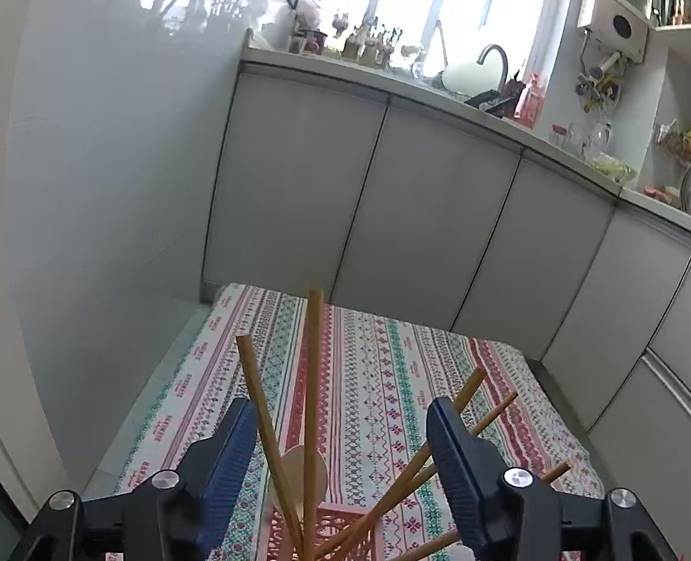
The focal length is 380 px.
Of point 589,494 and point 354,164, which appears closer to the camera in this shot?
point 589,494

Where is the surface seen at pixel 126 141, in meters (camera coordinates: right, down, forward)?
(-0.329, -0.217, 0.469)

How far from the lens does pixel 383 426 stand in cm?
43.7

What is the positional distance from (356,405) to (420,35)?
5.215 ft

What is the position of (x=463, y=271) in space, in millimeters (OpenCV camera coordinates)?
(355, -30, 1098)

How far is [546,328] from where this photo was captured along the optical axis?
118.9cm

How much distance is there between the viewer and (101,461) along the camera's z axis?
0.55 m

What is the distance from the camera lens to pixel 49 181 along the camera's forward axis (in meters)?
0.32

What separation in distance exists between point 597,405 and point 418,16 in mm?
1680

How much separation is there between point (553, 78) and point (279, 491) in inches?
71.67

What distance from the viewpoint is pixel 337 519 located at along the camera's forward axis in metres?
0.21

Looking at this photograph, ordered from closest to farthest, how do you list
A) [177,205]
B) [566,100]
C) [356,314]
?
[356,314] → [177,205] → [566,100]

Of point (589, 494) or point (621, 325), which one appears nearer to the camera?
point (589, 494)

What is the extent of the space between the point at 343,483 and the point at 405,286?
81.8 cm

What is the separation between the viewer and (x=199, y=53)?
60.0 cm

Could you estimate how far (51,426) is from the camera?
38.4 centimetres

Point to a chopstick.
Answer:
(314, 387)

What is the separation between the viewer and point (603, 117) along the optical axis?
4.395 feet

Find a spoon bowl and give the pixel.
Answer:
(296, 472)
